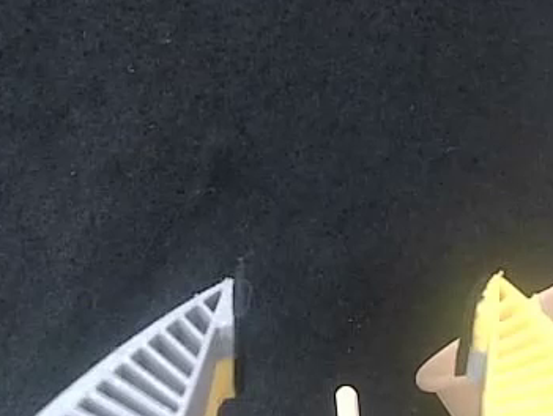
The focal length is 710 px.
[INFO] point (x=500, y=366)-point (x=498, y=76) closer to camera: Point (x=500, y=366)
[INFO] point (x=0, y=401) observed depth: 18.5 centimetres
[INFO] point (x=427, y=13) distance from viewpoint: 23.0 centimetres
[INFO] viewer distance to point (x=366, y=224): 20.5 centimetres
[INFO] depth to point (x=14, y=48): 21.5 centimetres
[INFO] point (x=33, y=256) distance to camera: 19.7 centimetres
